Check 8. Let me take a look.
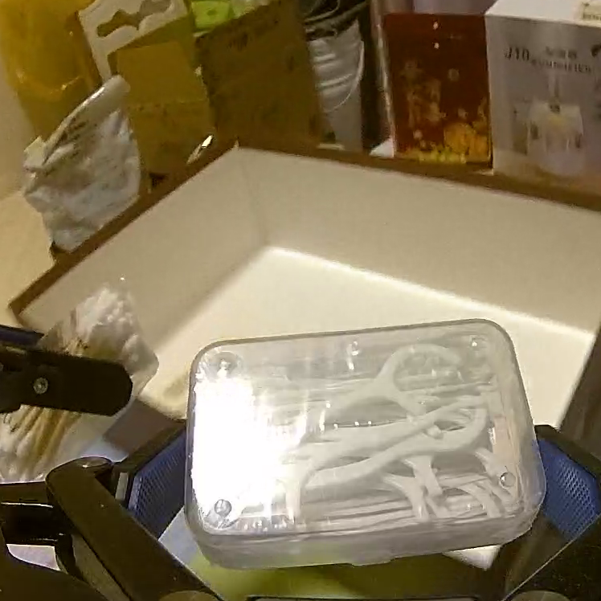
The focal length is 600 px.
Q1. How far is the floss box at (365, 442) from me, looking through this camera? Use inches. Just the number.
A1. 4.7

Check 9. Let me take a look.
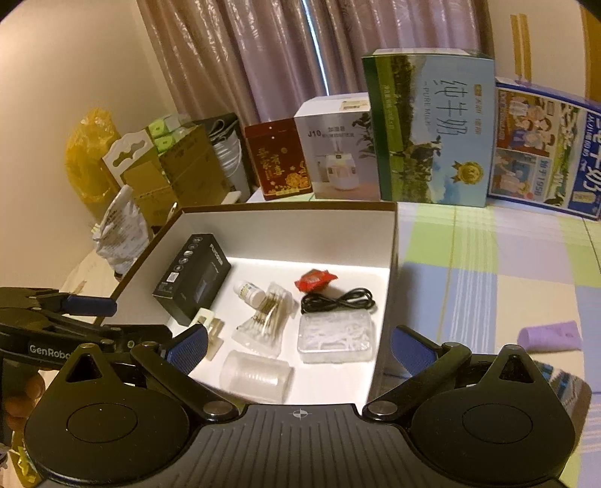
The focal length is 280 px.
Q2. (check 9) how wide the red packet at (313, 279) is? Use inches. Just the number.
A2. 1.2

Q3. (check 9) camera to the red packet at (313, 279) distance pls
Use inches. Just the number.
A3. 14.0

